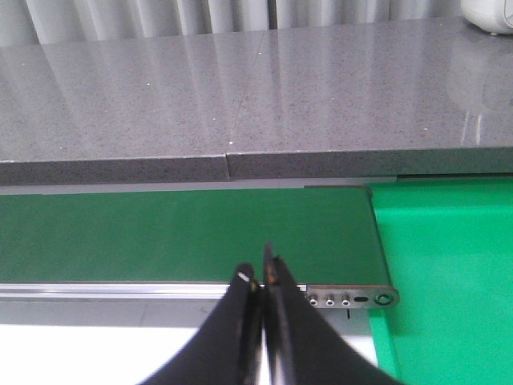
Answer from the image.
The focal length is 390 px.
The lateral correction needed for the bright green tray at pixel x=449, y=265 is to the right.
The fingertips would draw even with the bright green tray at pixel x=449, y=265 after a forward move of 30 cm.
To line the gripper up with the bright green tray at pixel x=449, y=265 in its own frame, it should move 22 cm right and 18 cm down.
